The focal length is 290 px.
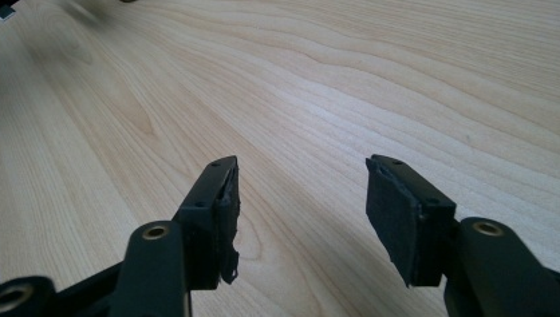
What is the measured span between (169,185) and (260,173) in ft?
0.18

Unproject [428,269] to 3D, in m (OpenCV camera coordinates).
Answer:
(0.036, 0.027, 0.071)

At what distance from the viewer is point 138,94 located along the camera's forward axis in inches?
8.89

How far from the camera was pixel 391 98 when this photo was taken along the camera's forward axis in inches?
6.23

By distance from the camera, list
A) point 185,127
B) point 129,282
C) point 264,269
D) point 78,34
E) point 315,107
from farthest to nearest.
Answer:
point 78,34
point 185,127
point 315,107
point 264,269
point 129,282

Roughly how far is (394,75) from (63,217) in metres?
0.22

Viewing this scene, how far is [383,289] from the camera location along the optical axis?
11.4cm

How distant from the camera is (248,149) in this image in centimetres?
16.8

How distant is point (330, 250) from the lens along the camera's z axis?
5.00 inches

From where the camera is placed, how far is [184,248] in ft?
0.20

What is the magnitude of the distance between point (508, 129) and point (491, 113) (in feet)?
0.04

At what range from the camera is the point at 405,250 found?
0.245 ft

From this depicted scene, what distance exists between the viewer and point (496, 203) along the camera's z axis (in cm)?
11.9

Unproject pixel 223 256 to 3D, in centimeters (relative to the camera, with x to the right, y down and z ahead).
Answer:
(-1.4, 2.5, 7.3)

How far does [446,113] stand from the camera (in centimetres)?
14.5

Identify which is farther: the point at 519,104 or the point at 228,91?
the point at 228,91

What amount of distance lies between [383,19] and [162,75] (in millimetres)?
168

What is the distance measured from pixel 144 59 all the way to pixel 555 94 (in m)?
0.28

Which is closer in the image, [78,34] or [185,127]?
[185,127]

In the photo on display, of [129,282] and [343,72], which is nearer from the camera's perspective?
[129,282]

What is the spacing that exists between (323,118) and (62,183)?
18.0 centimetres

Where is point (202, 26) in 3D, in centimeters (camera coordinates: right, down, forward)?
(-6.7, -11.5, 25.1)

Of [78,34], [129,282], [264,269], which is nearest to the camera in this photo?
[129,282]
